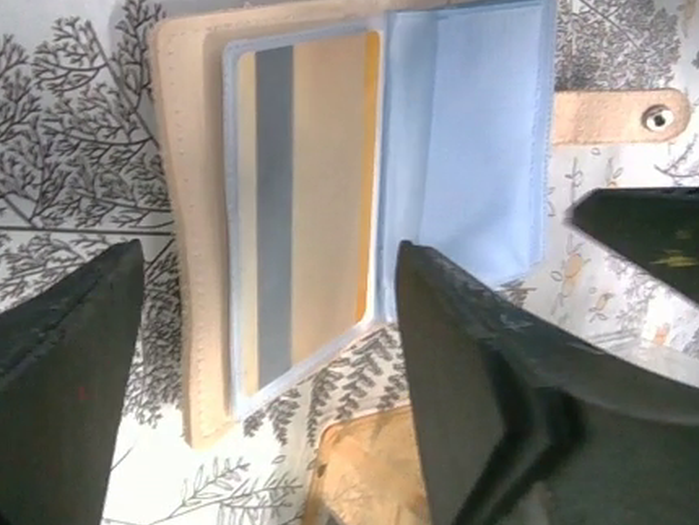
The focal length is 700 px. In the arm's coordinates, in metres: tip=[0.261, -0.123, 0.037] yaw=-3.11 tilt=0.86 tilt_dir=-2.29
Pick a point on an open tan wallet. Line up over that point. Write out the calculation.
Open tan wallet: at (191, 215)
Where the gripper would land: (234, 241)
Gap right in the picture: about -0.011 m
Gap up in the picture: about 0.008 m
Picture right, in the arm's axes = (cos(yaw), sin(yaw)) = (cos(-3.11), sin(-3.11)) = (-1.000, -0.032)
Picture up, in the arm's axes = (-sin(yaw), cos(yaw)) = (0.032, -1.000)
Move = gap right * picture right + gap up * picture up = -0.011 * (-1.000, -0.032) + 0.008 * (0.032, -1.000) = (0.011, -0.008) m
Target = tip + move = (0.261, -0.123) + (0.011, -0.008) = (0.272, -0.131) m
Length of the move = sqrt(0.011^2 + (-0.008)^2) = 0.014 m
Lined up before the move (within 0.02 m)? 0.014 < 0.02, so yes
